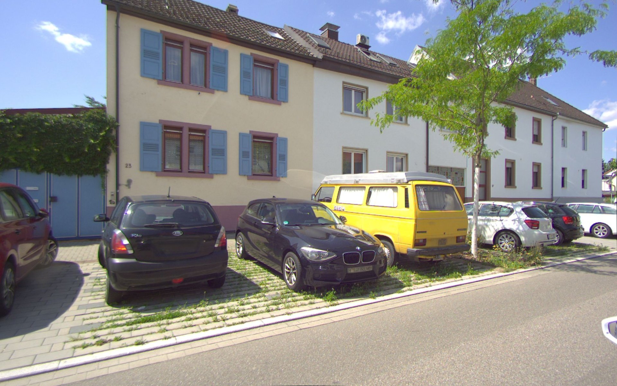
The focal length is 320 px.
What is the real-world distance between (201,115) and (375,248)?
843cm

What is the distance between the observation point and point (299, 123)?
523 inches

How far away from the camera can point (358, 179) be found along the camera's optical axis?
304 inches

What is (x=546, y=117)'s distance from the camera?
23.4 m

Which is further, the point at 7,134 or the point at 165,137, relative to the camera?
the point at 165,137

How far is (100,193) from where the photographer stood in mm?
9714

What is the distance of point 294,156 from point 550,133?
2168 cm

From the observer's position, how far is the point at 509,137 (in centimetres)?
2098

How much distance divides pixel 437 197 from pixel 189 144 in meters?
8.69

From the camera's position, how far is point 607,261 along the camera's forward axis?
7809 millimetres

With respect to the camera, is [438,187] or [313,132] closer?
[438,187]

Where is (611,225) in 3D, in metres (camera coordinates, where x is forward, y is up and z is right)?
(13.11, -1.19, 12.44)

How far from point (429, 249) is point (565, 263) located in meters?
4.05

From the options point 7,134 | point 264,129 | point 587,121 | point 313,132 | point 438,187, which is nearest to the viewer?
point 438,187

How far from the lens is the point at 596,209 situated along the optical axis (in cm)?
1355

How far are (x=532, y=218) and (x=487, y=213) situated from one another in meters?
1.13

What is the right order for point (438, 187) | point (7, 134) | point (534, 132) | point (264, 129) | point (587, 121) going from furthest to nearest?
point (587, 121) → point (534, 132) → point (264, 129) → point (7, 134) → point (438, 187)

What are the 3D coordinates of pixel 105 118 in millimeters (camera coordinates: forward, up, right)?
(9654, 2250, -6250)

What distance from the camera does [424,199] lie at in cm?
785

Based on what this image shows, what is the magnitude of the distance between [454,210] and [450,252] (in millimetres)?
853

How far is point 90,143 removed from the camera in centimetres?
949

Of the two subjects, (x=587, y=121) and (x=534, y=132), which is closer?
(x=534, y=132)

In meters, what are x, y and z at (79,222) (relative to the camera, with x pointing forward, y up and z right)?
(9.46, -0.77, -6.91)
